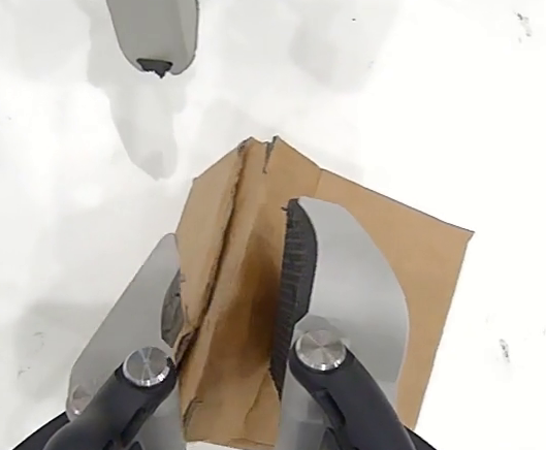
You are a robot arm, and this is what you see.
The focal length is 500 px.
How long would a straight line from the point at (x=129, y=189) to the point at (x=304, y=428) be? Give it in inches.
6.0 inches
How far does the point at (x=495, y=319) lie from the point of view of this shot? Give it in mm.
266 millimeters
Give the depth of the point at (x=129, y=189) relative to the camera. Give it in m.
0.212 meters
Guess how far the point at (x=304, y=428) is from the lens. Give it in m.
0.087 meters
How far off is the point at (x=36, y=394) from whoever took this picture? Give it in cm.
19.8 centimeters
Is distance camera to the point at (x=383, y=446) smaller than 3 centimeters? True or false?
false
